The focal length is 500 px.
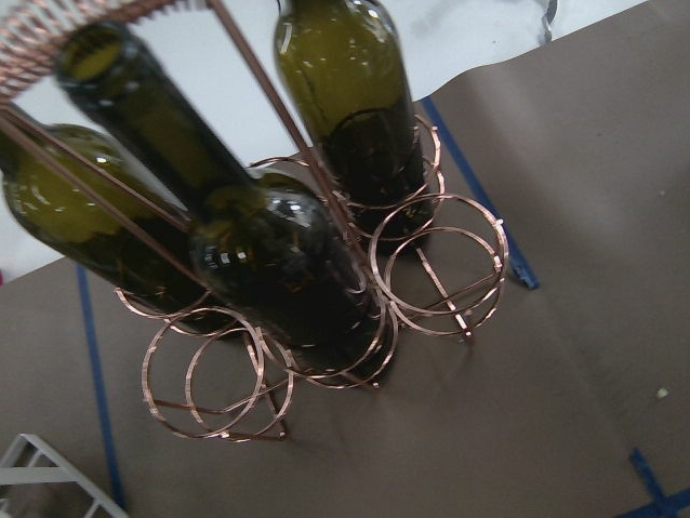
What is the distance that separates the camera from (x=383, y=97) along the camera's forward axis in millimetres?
291

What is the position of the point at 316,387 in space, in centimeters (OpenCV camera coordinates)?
(-2.4, 10.9, 42.5)

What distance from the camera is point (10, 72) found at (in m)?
0.164

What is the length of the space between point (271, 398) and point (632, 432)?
27.8 centimetres

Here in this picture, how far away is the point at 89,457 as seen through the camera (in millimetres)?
449

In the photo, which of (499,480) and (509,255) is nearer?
(499,480)

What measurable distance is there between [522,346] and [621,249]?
0.114m

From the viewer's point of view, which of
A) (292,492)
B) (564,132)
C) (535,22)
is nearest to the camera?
(292,492)

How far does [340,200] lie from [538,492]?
0.257 m

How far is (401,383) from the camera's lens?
411 millimetres

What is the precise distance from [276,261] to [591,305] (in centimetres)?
28.4

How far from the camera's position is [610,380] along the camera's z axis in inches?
14.83

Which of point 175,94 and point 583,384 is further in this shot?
point 583,384

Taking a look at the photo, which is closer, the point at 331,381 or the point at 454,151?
the point at 331,381

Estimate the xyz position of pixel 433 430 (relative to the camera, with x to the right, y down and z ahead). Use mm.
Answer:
(69, 135, 393)

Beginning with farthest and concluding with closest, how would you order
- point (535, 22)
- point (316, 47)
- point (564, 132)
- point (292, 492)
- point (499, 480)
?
point (535, 22)
point (564, 132)
point (292, 492)
point (499, 480)
point (316, 47)

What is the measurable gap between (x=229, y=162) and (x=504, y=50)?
545 millimetres

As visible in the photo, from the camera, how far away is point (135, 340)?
480 mm

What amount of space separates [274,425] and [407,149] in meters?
0.249

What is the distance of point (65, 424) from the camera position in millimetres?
466

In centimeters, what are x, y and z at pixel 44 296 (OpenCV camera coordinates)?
(-31.2, 3.9, 52.2)

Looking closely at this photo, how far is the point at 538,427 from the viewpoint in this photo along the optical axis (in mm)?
376

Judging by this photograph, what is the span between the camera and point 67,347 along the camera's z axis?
1.621ft
